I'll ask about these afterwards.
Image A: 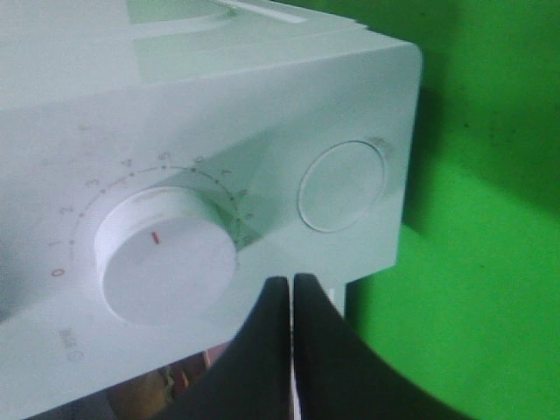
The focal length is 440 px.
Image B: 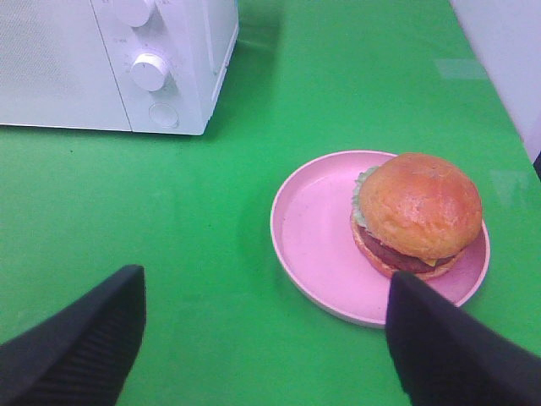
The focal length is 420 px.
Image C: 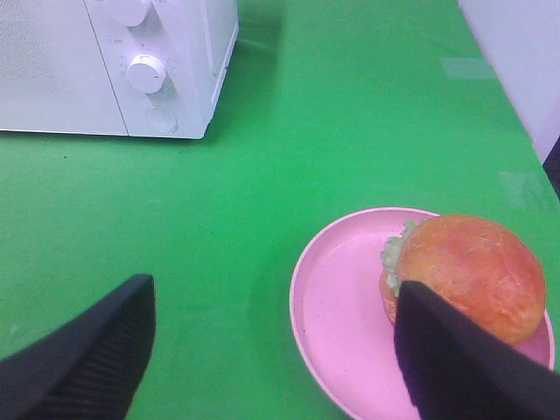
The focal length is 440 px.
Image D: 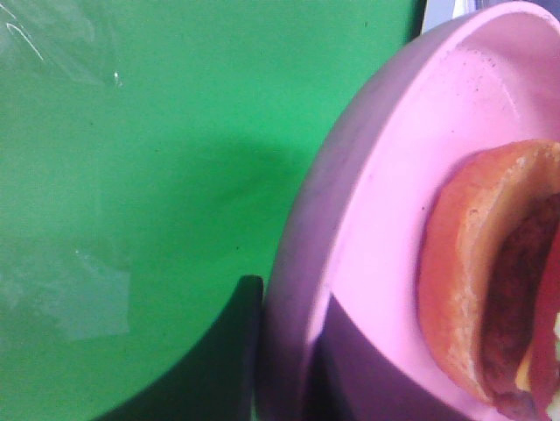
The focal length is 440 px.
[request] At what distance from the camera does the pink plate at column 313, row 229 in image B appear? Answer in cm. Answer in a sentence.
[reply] The camera's distance to the pink plate at column 313, row 229 in image B comes out to 44.3 centimeters.
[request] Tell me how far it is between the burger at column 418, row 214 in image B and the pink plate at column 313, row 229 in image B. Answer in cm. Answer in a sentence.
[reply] Measured point to point, the burger at column 418, row 214 in image B and the pink plate at column 313, row 229 in image B are 12.8 centimeters apart.
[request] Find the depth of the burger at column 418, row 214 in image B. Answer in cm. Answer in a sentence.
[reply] The z-distance from the camera to the burger at column 418, row 214 in image B is 34.2 centimeters.
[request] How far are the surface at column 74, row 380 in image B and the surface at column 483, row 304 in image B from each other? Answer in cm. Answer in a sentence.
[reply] The estimated distance from the surface at column 483, row 304 in image B to the surface at column 74, row 380 in image B is 39.8 centimeters.
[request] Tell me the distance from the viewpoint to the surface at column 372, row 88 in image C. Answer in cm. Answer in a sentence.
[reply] Seen from the camera, the surface at column 372, row 88 in image C lies at a depth of 61.9 centimeters.
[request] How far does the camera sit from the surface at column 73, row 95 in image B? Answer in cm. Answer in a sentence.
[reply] The distance between the lens and the surface at column 73, row 95 in image B is 50.2 centimeters.
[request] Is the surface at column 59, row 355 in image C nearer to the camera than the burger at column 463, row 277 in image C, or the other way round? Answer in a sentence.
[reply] Between the burger at column 463, row 277 in image C and the surface at column 59, row 355 in image C, the one that comes first in depth is the surface at column 59, row 355 in image C.
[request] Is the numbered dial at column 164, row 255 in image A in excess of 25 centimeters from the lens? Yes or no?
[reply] no
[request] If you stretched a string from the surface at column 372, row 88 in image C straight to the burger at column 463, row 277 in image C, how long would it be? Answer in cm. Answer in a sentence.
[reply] The direct distance between the surface at column 372, row 88 in image C and the burger at column 463, row 277 in image C works out to 38.3 centimeters.
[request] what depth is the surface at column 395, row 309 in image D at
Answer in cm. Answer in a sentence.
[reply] The range from the camera to the surface at column 395, row 309 in image D is 15.1 centimeters.
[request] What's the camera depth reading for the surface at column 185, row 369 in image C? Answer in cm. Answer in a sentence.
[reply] In camera coordinates, the surface at column 185, row 369 in image C has a depth of 35.2 centimeters.
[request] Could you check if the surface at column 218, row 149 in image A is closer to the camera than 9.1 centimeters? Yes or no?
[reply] no
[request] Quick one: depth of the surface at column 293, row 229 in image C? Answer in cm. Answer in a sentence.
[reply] The surface at column 293, row 229 in image C is at a depth of 44.6 centimeters.
